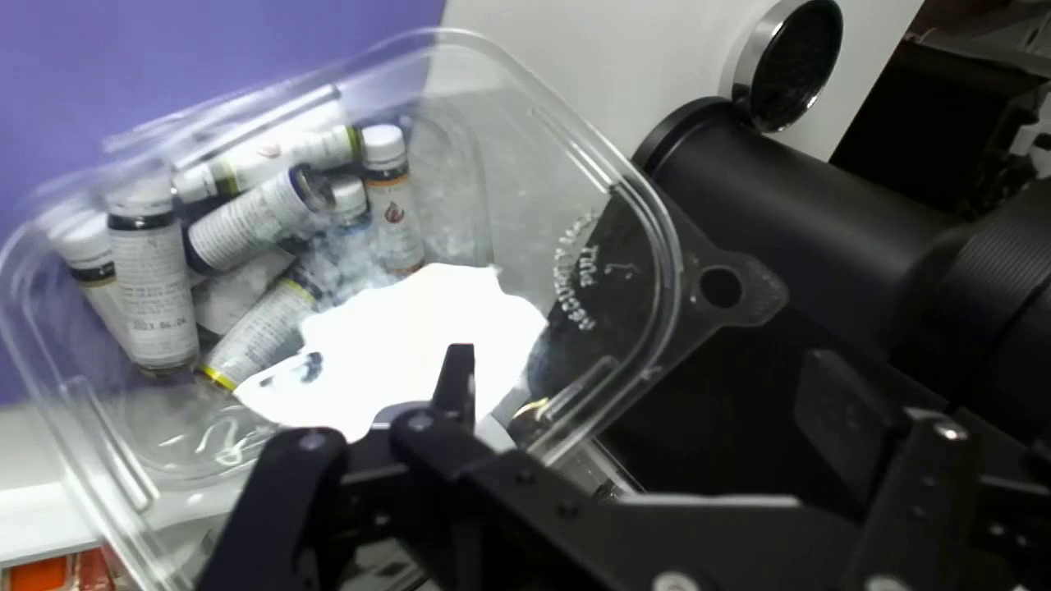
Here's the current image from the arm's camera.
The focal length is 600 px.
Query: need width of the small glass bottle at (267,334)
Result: The small glass bottle at (267,334): about 2.8 cm.
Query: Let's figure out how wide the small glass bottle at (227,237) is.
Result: About 2.3 cm, judging by the image.
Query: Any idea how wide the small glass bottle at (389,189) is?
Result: 2.1 cm
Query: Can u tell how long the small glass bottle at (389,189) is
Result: 8.0 cm.
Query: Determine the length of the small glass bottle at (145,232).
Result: I make the small glass bottle at (145,232) about 8.0 cm.
